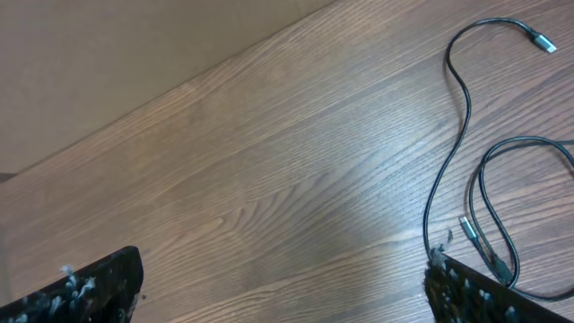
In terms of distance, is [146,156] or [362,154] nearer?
[362,154]

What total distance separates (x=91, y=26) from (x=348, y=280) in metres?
0.48

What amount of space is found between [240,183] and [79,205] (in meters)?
0.34

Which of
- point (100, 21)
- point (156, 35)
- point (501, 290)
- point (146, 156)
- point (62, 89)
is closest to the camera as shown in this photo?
point (501, 290)

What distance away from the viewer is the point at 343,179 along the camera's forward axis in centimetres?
43.7

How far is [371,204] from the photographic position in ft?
1.38

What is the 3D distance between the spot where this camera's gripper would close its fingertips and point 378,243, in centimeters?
35.1

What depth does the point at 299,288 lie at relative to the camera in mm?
430

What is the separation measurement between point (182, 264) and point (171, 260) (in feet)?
0.07

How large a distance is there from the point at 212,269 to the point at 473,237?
1.264 feet

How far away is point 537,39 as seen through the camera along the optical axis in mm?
391

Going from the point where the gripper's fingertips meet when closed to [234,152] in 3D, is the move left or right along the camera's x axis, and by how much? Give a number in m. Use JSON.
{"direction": "left", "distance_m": 0.088}

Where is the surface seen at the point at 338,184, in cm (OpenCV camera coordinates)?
(7.6, 3.4, 43.7)

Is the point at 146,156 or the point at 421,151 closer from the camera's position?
the point at 421,151

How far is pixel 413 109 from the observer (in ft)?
1.39

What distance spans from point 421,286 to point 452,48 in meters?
0.34

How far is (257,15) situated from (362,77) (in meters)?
0.19

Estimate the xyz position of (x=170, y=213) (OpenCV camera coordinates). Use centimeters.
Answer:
(-20.2, 8.8, 50.3)

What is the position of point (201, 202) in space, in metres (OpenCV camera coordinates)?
(-0.146, 0.068, 0.491)

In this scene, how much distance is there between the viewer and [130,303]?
8.9 cm

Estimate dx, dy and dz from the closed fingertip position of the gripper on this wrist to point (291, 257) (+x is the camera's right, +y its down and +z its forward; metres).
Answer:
(0.007, 0.111, 0.344)

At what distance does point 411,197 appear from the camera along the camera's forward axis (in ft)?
1.34

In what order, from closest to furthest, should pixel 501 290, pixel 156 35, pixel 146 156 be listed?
1. pixel 501 290
2. pixel 156 35
3. pixel 146 156

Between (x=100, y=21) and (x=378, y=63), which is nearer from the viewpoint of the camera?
(x=100, y=21)

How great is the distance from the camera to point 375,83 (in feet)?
1.46

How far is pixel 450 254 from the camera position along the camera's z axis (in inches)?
15.22

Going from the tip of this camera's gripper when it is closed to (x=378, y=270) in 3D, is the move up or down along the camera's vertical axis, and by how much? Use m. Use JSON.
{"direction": "down", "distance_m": 0.118}
